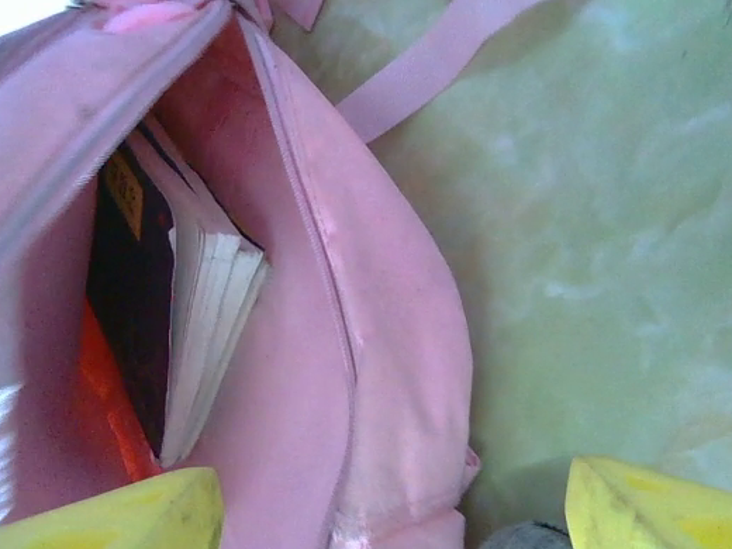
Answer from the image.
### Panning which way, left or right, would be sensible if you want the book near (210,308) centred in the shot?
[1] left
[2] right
[1] left

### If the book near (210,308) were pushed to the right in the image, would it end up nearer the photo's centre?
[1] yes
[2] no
[1] yes

